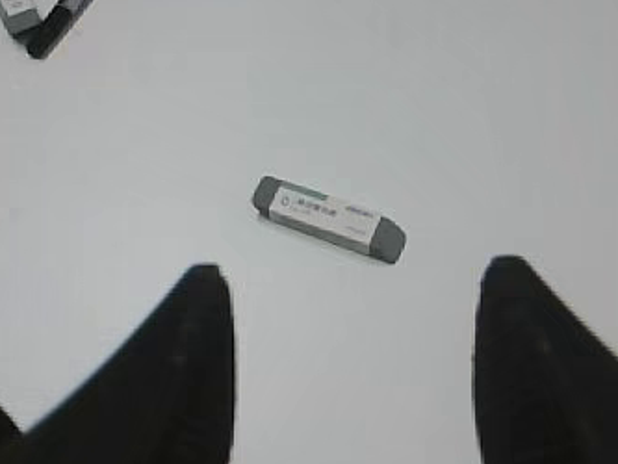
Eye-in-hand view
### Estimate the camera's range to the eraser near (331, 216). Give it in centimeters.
35.9 cm.

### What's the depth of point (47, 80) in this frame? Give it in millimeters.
403 mm.

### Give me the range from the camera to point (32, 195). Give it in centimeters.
37.6 cm.

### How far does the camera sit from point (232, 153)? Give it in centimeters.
38.3 cm.

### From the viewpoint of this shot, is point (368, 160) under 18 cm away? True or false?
False.

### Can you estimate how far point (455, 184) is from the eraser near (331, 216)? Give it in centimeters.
5.6 cm.

